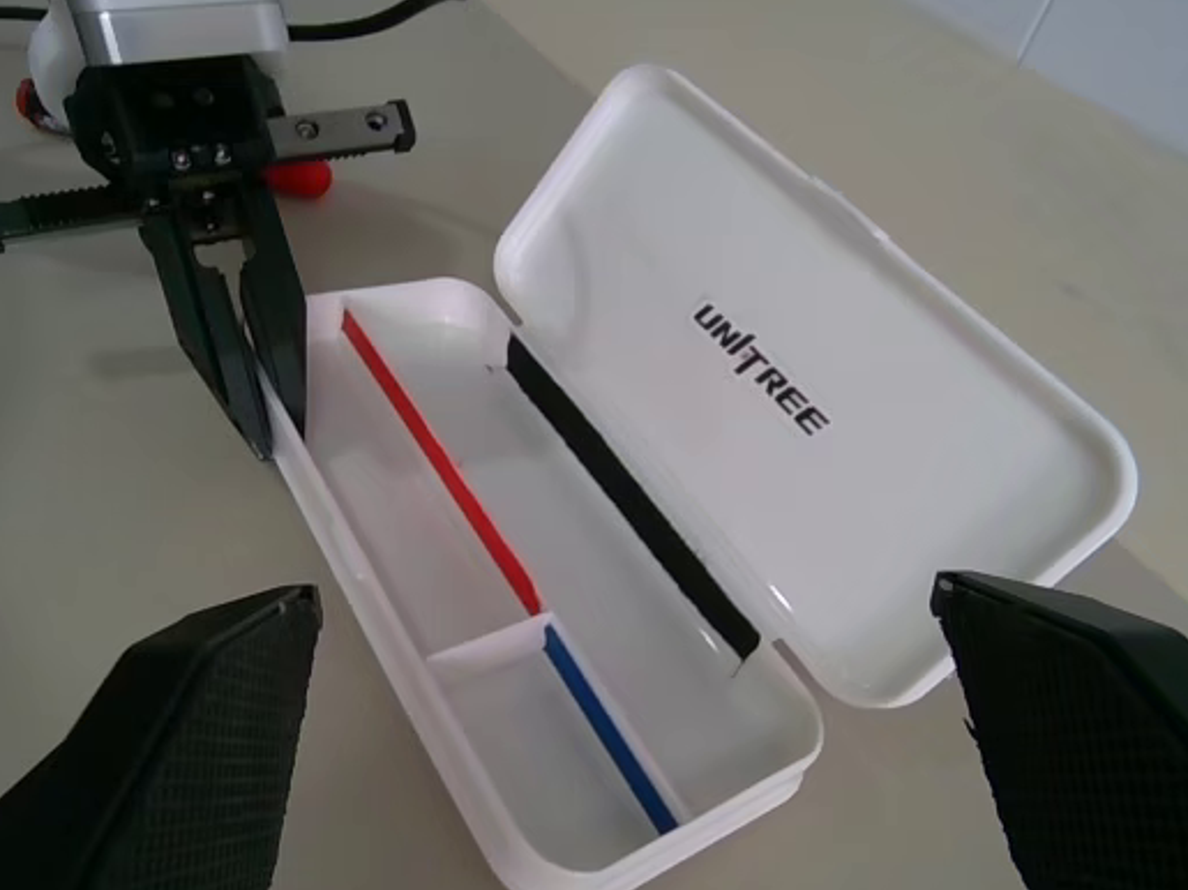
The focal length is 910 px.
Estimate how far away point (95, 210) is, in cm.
26.1
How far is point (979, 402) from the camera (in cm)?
22.2
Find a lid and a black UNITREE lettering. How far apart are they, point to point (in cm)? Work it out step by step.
Lid: pixel (843, 439), depth ≈ 24.1 cm
Black UNITREE lettering: pixel (750, 363), depth ≈ 25.9 cm
Difference in the image plane ≈ 3.1 cm
Depth difference = 25.9 − 24.1 = 1.8 cm
Straight-line distance = √(difference in the image plane² + depth difference²) = √(3.1² + 1.8²) = 3.6 cm
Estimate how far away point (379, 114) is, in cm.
28.8
